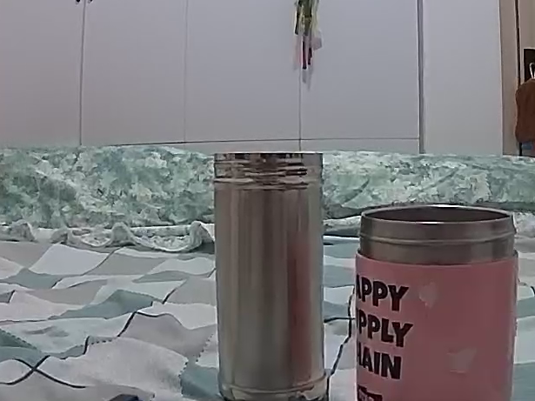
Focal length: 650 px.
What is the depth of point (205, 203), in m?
1.247
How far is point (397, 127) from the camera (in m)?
2.424
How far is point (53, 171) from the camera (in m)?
1.297
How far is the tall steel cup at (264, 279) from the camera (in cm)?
37.1
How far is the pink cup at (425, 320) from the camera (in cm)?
32.7
